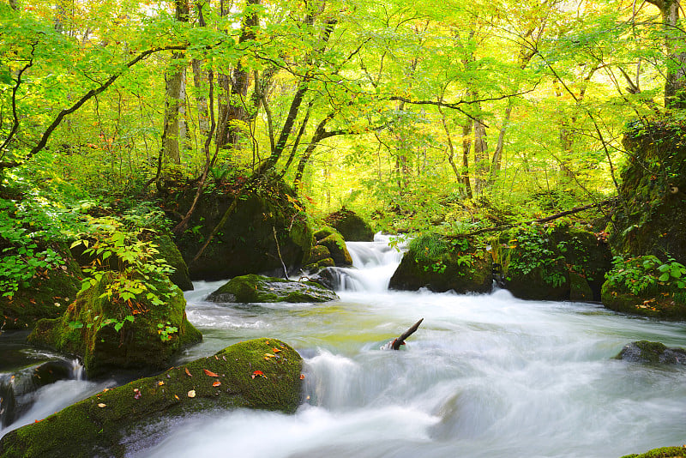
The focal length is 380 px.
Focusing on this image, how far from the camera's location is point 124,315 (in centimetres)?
381

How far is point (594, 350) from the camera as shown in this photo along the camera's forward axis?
5.00 metres

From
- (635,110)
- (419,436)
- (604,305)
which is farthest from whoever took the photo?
(604,305)

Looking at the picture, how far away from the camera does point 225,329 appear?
5.86 meters

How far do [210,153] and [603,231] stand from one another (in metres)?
10.1

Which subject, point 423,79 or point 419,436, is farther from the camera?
point 423,79

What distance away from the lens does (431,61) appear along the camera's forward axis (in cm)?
891

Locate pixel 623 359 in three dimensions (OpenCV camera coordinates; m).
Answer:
(3.43, 1.60, 4.59)

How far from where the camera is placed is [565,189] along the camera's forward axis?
10836mm

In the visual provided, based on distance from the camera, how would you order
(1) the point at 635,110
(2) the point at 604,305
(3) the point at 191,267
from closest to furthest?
(1) the point at 635,110 → (2) the point at 604,305 → (3) the point at 191,267

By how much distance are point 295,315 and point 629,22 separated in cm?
702

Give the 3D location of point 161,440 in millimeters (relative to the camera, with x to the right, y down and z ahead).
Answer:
(-1444, 1683, 2988)

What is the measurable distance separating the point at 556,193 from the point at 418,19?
6504 millimetres

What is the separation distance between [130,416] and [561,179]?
12.3 metres

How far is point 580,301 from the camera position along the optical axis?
8.40m

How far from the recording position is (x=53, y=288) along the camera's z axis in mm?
5668

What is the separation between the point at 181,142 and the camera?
10.9 meters

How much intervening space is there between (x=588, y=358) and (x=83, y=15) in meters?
16.8

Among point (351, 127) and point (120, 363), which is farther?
point (351, 127)

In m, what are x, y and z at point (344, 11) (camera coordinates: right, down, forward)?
(0.03, -4.89, 8.44)

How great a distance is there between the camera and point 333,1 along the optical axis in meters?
7.70

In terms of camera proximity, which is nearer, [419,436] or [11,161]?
[419,436]

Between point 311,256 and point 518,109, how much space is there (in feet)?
30.3
